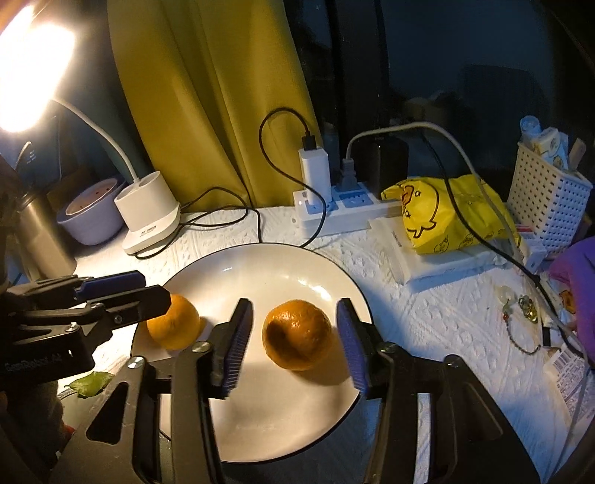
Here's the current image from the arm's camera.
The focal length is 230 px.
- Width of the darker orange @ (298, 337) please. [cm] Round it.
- Looks like 4 cm.
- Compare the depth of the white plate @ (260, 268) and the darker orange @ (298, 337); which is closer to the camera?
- The darker orange is nearer.
